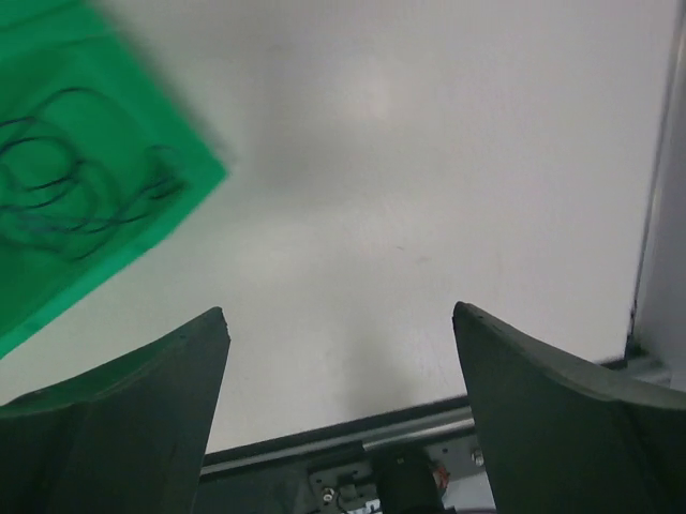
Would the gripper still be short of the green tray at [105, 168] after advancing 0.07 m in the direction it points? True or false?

True.

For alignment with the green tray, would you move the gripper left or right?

left

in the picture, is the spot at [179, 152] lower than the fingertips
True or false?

False.

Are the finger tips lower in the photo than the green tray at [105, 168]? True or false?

True.

